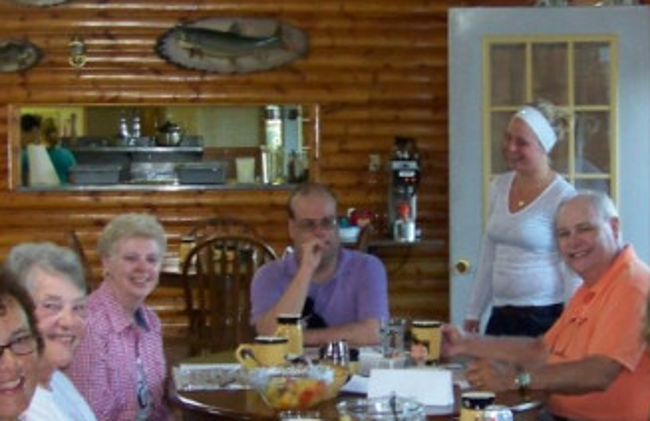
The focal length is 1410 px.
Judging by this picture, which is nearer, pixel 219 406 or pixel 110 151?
pixel 219 406

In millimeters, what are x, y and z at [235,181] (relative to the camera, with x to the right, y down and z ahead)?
(-553, -177, 8871)

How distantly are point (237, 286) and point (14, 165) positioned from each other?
318 centimetres

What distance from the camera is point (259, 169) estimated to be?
9.17 m

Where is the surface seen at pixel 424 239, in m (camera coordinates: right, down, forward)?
(0.62, 0.18, 8.73)

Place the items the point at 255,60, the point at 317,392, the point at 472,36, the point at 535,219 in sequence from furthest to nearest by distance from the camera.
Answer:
the point at 255,60 > the point at 472,36 > the point at 535,219 > the point at 317,392

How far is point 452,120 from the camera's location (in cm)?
620

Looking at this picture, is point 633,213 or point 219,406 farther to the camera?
point 633,213

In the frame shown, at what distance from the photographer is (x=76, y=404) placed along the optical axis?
9.99 feet

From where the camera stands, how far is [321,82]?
888 centimetres

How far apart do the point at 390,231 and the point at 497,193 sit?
3.37 meters

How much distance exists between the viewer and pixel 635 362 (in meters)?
3.65

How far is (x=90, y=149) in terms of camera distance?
8803 mm

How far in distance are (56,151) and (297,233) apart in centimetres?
451

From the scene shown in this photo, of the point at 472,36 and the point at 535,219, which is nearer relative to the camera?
the point at 535,219

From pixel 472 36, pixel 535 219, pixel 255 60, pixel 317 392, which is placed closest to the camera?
pixel 317 392

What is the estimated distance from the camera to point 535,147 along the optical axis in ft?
16.6

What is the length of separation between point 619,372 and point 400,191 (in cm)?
493

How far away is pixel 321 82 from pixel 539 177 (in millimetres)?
3932

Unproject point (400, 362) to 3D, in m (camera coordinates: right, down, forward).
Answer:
(0.21, 0.42, 3.91)

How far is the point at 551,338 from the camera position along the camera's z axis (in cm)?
417

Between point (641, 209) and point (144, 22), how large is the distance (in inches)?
156

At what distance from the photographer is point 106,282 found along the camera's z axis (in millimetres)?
3921
